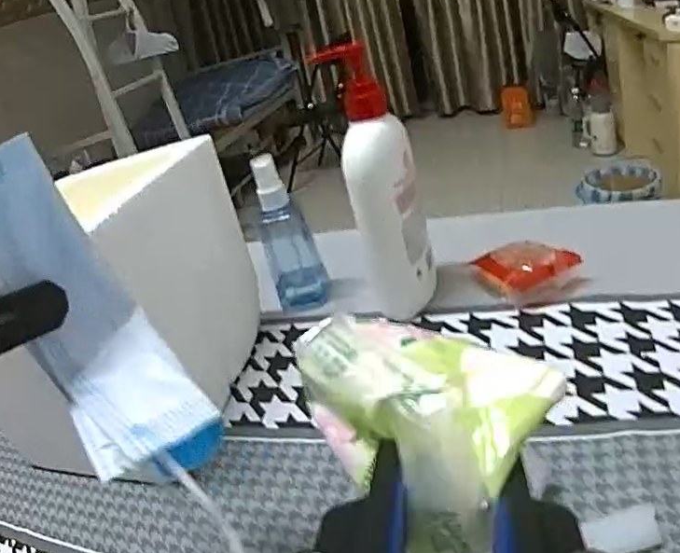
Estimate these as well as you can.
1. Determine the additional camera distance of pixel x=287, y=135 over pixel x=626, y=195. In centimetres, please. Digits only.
219
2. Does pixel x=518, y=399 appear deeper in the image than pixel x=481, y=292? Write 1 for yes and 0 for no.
0
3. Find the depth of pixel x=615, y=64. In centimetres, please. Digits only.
233
